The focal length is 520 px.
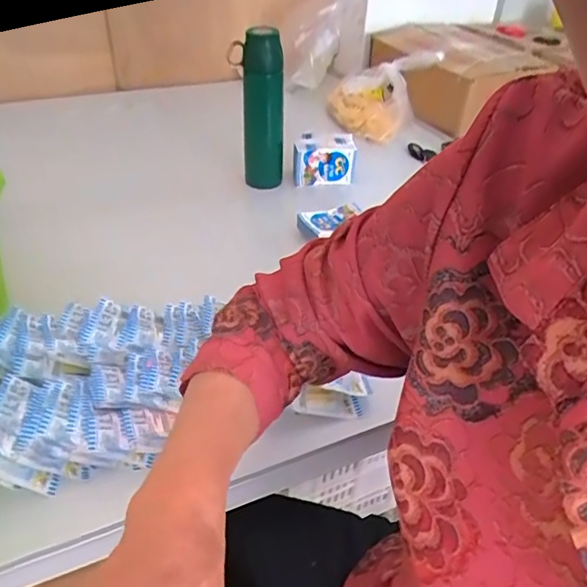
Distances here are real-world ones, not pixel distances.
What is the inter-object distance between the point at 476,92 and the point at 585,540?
110.2 centimetres

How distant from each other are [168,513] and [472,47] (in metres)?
1.30

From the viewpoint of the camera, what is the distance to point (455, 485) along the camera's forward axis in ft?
0.90

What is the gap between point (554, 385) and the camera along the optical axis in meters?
0.21

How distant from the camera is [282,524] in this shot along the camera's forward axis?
0.59 metres

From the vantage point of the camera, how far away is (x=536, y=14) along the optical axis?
152.1 centimetres

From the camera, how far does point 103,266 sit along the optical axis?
4.177 feet

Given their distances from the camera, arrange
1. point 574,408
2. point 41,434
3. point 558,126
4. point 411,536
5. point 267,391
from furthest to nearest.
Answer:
point 41,434
point 267,391
point 411,536
point 558,126
point 574,408

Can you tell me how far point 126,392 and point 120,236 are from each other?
848 millimetres

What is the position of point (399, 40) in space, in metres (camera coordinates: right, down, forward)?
(0.275, -0.655, 1.344)

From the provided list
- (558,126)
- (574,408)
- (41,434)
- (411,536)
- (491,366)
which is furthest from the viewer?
(41,434)

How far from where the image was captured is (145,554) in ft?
0.70

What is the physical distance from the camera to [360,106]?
3.949 feet

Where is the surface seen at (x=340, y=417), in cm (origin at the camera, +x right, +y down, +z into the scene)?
(4.8, 12.5, 52.6)

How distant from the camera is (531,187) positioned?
0.749ft

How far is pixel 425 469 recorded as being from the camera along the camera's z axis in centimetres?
28.3

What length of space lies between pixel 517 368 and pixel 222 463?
158 millimetres

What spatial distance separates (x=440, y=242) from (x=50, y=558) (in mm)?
420

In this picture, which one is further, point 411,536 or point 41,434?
point 41,434

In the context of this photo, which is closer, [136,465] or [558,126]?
[558,126]

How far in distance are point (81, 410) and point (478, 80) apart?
104.1 centimetres

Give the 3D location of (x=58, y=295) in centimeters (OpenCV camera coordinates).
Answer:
(-55.9, 0.6, 123.8)

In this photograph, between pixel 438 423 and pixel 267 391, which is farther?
pixel 267 391
